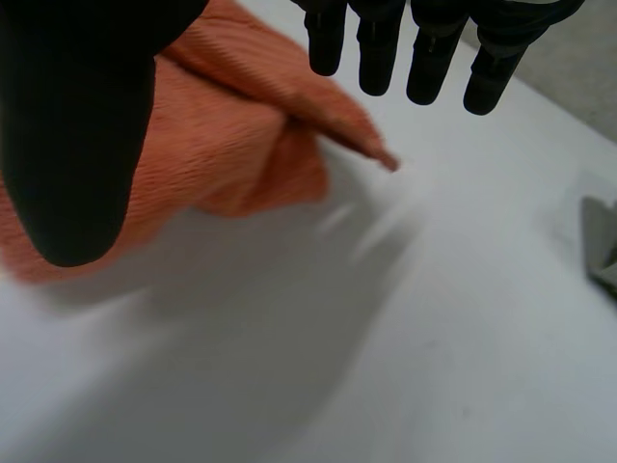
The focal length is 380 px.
<question>Which one is closer up, point (131, 334) or point (508, 387)?</question>
<answer>point (131, 334)</answer>
<question>is the camera less than 30 centimeters away from point (434, 387)
Write 1 for yes and 0 for no.</question>
<answer>1</answer>
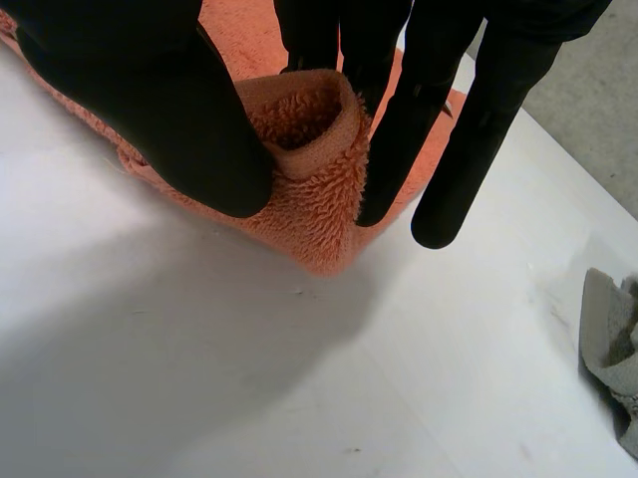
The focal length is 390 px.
<question>Which one is closer up, point (583, 190) or point (117, 386)?</question>
<answer>point (117, 386)</answer>
<question>is the camera less than 8 centimeters away from point (51, 295)
Write 1 for yes and 0 for no.</question>
<answer>0</answer>
